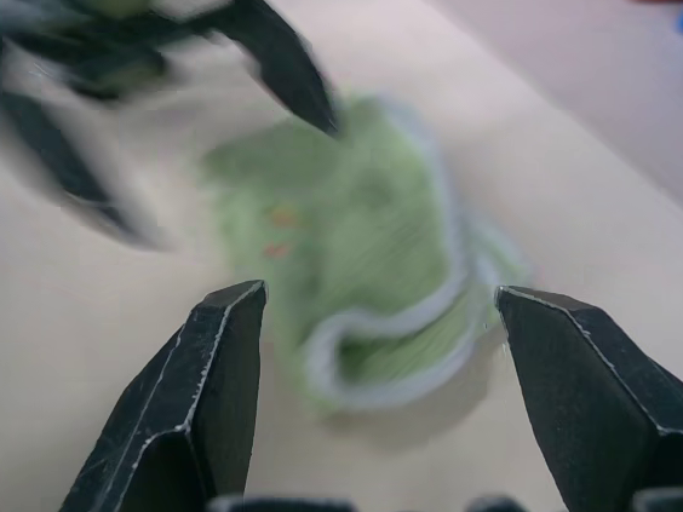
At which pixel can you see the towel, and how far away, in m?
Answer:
x=363, y=228, 0.214 metres
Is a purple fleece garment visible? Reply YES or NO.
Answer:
NO
